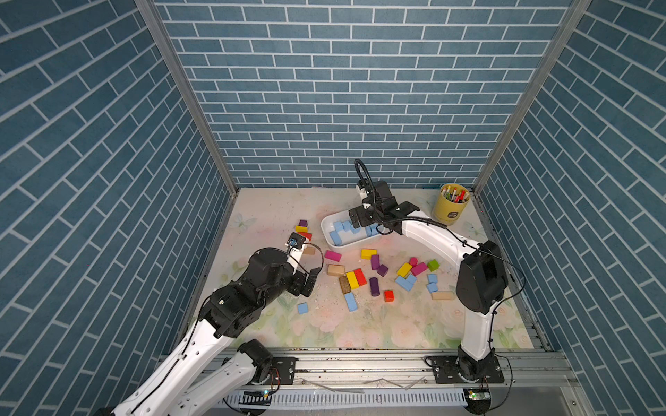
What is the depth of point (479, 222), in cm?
112.3
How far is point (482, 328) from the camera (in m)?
0.574
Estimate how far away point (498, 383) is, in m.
0.734
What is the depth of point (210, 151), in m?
1.070
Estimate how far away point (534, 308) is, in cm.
91.7
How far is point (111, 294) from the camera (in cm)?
61.3
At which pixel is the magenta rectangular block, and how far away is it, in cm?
(334, 256), 100.1 cm
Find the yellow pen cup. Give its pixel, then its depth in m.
(453, 198), 1.074 m
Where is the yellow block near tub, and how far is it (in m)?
(366, 254), 0.986 m
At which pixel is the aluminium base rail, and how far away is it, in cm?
(471, 380), 68.2 cm
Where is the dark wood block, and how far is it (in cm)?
(346, 288), 90.5 cm
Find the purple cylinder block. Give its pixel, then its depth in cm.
(374, 283), 91.5 cm
